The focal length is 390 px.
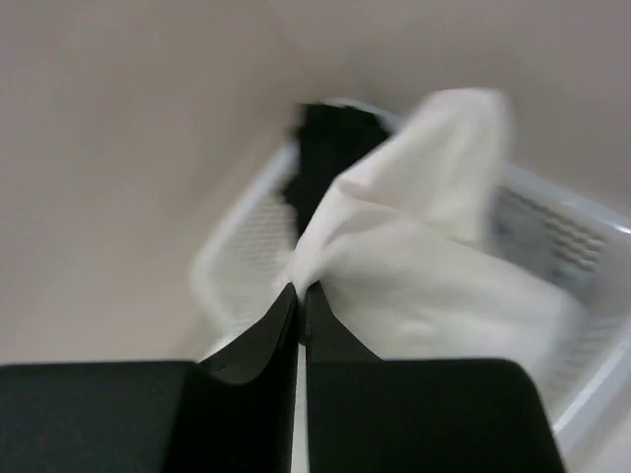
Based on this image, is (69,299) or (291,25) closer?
(291,25)

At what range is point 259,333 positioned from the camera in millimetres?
95

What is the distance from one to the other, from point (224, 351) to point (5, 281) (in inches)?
14.38

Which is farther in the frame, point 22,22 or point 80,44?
point 80,44

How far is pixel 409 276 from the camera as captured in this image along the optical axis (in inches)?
5.83

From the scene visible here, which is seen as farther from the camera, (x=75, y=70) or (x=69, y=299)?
(x=69, y=299)

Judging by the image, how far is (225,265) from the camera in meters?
0.43

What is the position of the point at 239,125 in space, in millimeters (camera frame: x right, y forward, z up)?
(-81, 402, 119)

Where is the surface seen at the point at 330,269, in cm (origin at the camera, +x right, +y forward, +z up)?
(0.5, 14.0, -1.1)

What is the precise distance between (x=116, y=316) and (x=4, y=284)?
0.12 meters

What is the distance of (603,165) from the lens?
8.53 inches

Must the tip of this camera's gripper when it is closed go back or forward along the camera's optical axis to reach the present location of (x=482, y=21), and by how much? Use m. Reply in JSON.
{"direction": "forward", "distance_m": 0.041}

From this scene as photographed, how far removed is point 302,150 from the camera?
1.339 ft

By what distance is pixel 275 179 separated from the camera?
43.2 cm

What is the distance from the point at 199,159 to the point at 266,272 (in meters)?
0.15

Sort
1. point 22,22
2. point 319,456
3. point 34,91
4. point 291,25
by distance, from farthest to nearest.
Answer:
point 291,25
point 34,91
point 22,22
point 319,456

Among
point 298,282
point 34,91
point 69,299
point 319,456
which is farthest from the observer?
point 69,299

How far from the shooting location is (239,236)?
17.06 inches

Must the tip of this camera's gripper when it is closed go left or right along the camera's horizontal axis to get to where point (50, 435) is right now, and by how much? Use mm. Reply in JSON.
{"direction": "left", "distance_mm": 16}

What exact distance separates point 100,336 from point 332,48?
1.278ft

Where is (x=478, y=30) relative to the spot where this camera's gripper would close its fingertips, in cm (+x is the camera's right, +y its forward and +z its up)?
(8.8, 4.8, 12.7)

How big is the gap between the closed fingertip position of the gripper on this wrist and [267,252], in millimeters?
304

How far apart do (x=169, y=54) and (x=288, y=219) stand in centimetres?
19.2

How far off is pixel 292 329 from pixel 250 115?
0.35m

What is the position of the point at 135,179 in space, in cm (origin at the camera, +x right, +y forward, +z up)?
(-17.3, 36.7, 5.7)

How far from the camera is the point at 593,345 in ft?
0.96

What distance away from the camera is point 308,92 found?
1.412 ft
